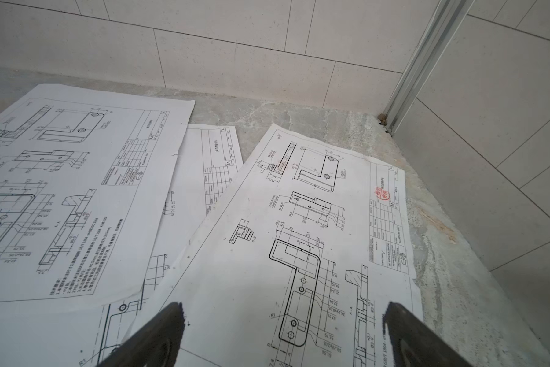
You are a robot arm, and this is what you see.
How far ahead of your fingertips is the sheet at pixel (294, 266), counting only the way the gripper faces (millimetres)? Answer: 76 millimetres
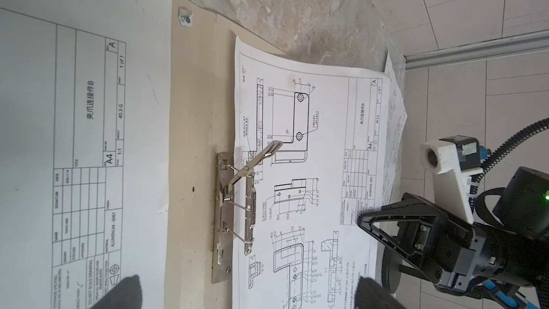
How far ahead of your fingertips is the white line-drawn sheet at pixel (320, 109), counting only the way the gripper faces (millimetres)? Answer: 241 millimetres
